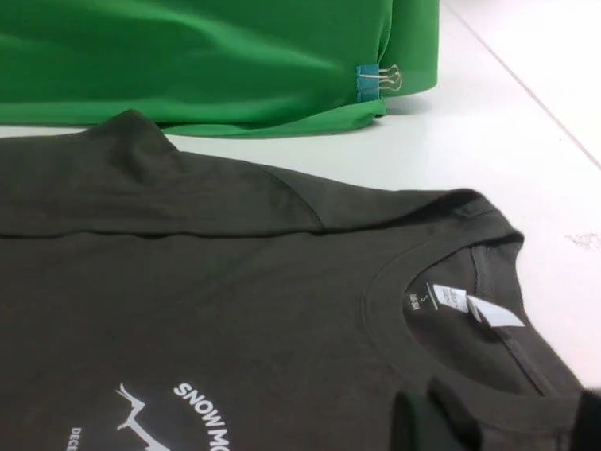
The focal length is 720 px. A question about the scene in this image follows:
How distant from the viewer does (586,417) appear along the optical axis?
0.11 meters

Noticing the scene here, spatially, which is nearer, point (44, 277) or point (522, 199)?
point (44, 277)

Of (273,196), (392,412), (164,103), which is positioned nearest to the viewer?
(392,412)

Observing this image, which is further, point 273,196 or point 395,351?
point 273,196

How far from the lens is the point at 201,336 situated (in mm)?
402

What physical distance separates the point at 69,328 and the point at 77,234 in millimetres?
105

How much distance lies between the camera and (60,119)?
67.0 centimetres

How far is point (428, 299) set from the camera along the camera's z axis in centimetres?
43.7

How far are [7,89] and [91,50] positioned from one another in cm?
9.1

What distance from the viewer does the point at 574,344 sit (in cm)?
41.1

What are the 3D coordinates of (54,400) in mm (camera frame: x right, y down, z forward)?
(-123, 88, 351)

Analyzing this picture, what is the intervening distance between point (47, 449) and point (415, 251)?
267 millimetres

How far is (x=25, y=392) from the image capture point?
1.165 ft

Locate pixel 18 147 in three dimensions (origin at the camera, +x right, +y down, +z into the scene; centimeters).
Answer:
(-24.5, -6.8, 61.5)

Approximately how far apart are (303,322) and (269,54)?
32.4 centimetres

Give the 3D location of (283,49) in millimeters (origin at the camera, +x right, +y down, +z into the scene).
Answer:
(-16, -160, 664)

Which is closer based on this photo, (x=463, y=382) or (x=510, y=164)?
(x=463, y=382)

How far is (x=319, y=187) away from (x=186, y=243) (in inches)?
4.86

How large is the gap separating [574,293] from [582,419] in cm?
36.5

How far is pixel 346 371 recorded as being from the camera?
382 millimetres

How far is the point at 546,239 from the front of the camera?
1.684ft

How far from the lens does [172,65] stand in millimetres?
661

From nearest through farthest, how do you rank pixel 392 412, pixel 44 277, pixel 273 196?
pixel 392 412 < pixel 44 277 < pixel 273 196
